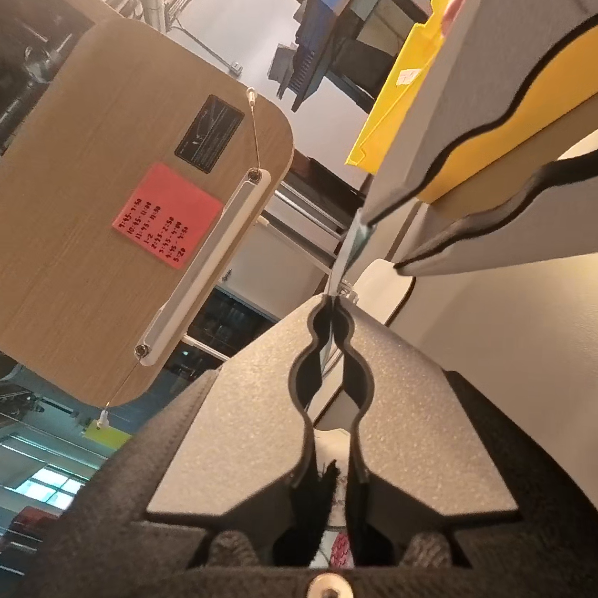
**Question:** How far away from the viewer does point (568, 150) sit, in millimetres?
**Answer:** I'd say 244 mm.

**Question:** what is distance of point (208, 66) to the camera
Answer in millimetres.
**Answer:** Roughly 412 mm.

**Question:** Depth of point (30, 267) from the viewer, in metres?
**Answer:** 0.399 m from the camera.

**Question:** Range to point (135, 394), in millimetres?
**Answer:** It's about 376 mm away.

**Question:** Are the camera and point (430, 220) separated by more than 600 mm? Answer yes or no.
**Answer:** No.

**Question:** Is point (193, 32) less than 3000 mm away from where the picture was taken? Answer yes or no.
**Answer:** No.

